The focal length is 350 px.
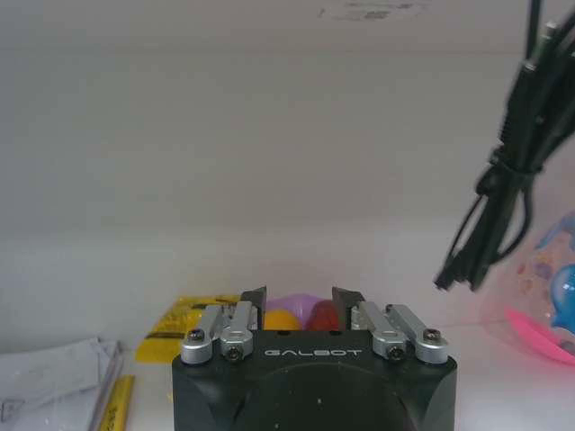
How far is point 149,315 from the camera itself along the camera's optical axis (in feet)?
1.47

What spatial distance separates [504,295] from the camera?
18.60 inches

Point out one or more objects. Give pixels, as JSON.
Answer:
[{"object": "yellow packet", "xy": [184, 332]}]

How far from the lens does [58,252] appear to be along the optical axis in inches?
16.50

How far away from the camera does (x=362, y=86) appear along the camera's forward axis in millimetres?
413

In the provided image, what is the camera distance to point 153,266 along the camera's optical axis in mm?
435

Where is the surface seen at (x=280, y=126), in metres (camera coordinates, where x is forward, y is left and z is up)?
(0.413, 0.008, 0.104)

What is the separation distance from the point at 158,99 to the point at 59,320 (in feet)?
0.99

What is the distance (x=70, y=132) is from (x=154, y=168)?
0.320ft

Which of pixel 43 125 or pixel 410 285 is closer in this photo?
pixel 43 125

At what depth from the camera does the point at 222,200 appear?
1.398 ft

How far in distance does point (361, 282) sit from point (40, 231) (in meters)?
0.40

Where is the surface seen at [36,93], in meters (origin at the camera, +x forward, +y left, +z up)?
(0.378, 0.272, 0.133)

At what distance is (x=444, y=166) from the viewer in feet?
1.44

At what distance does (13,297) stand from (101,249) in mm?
124

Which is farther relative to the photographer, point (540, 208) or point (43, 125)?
point (540, 208)

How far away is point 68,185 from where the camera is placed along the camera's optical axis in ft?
1.32

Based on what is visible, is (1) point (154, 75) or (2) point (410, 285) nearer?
(1) point (154, 75)
